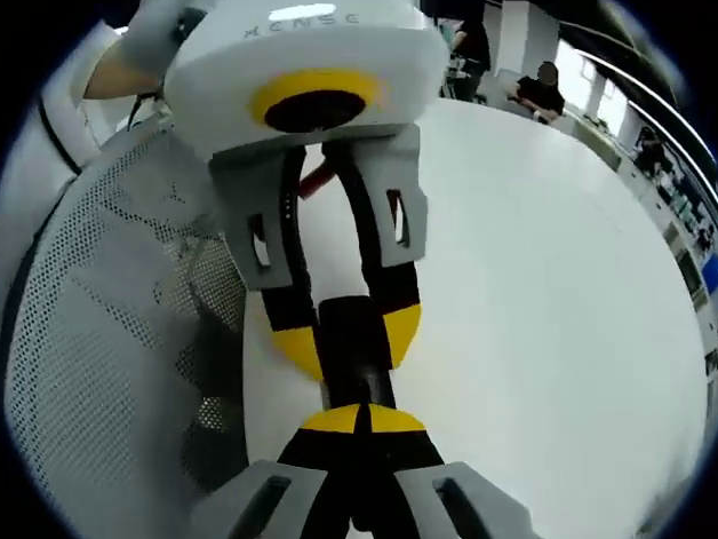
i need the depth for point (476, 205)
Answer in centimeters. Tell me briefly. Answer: Point (476, 205) is at a depth of 24 centimeters.
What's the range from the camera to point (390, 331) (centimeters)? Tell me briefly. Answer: The range from the camera to point (390, 331) is 13 centimeters.
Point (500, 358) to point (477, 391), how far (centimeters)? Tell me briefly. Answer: The 3D distance between point (500, 358) and point (477, 391) comes to 3 centimeters.
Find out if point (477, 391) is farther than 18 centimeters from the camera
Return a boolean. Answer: False
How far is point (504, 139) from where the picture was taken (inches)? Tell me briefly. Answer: From the lens, point (504, 139) is about 15 inches away.
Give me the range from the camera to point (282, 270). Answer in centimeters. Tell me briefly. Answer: The distance from the camera to point (282, 270) is 11 centimeters.
